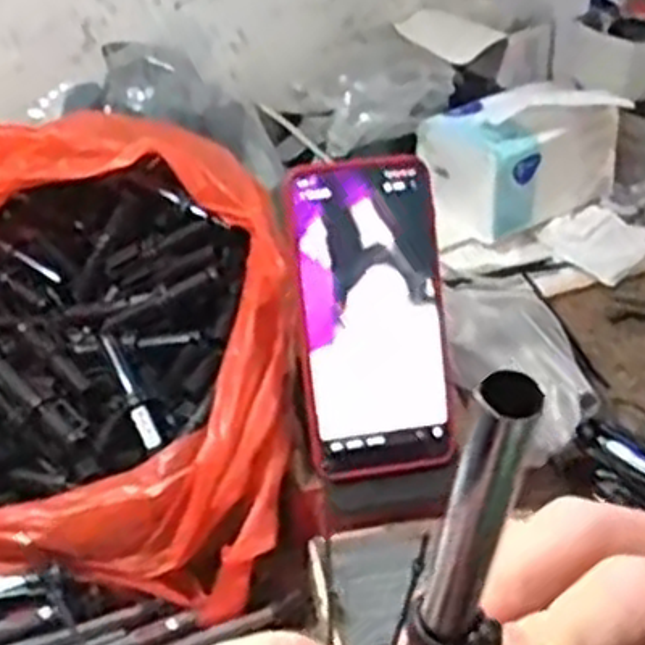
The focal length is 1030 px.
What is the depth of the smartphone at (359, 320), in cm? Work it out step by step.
Opposite edges: (354, 160), (388, 474)
Physical size across the line of sight: about 16.6 cm
Size in the image = sqrt((388 - 354)^2 + (474 - 160)^2) = 316 px
Distance = focal length * physical size / size in the image = 1030 * 16.6 / 316 = 54.1 cm
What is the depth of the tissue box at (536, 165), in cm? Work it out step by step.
Opposite edges: (427, 171), (631, 103)
Physical size across the line of sight: about 17.3 cm
Size in the image = sqrt((631 - 427)^2 + (171 - 103)^2) = 215 px
Distance = focal length * physical size / size in the image = 1030 * 17.3 / 215 = 82.9 cm
